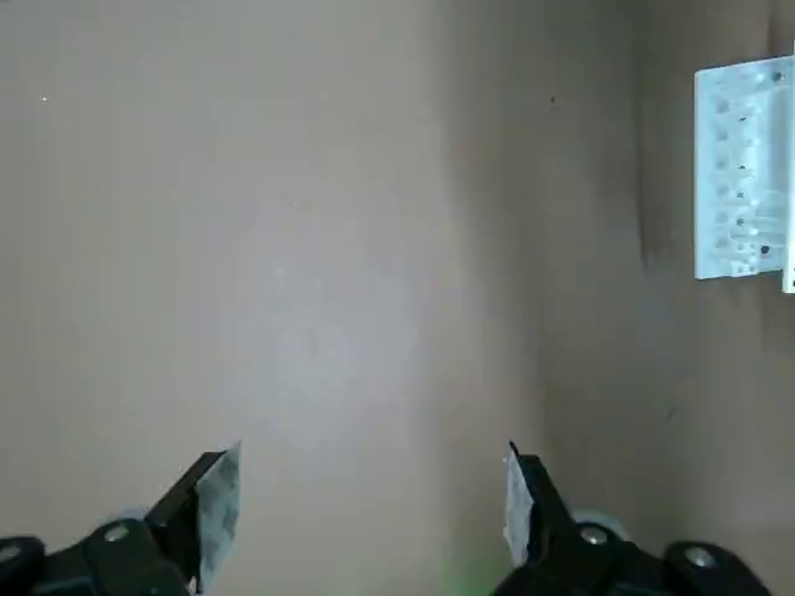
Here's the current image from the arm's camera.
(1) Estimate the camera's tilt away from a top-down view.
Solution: 12 deg.
